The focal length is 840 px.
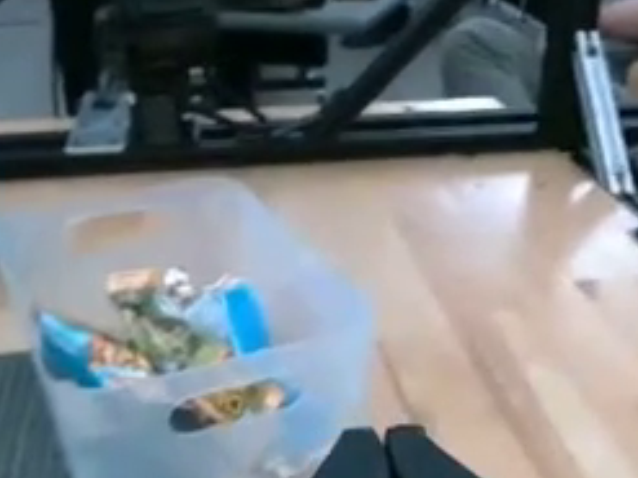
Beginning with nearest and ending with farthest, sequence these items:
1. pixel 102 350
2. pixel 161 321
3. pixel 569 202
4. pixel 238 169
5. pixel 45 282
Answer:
pixel 102 350, pixel 161 321, pixel 45 282, pixel 569 202, pixel 238 169

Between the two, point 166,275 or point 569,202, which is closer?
point 166,275

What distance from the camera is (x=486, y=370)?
1.488 feet

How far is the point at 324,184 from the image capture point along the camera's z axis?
0.707m

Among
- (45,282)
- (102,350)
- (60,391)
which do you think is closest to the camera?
(60,391)

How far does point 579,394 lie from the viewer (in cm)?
43.3

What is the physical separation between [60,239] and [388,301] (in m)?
0.201

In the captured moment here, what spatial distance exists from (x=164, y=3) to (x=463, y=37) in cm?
116.9

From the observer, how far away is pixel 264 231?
0.445m

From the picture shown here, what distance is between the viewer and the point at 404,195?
0.682m

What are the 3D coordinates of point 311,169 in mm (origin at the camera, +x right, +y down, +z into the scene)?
(-8, -59, 738)

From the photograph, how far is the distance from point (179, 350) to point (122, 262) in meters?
0.096

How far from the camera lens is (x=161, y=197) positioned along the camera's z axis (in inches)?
18.88

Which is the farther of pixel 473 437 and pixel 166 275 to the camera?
pixel 166 275

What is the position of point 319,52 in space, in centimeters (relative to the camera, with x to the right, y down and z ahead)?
(-0.1, -22.3, 103.7)

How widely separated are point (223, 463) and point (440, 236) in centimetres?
31.7

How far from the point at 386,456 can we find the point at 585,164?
0.700m

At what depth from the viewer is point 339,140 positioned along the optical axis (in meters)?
0.755

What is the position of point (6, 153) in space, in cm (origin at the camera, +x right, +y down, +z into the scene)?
(-27.3, -7.4, 72.9)

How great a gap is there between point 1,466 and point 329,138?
0.454m

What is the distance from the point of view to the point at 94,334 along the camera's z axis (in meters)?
0.411

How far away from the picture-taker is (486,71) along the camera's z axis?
4.771ft

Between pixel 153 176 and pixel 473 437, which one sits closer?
pixel 473 437
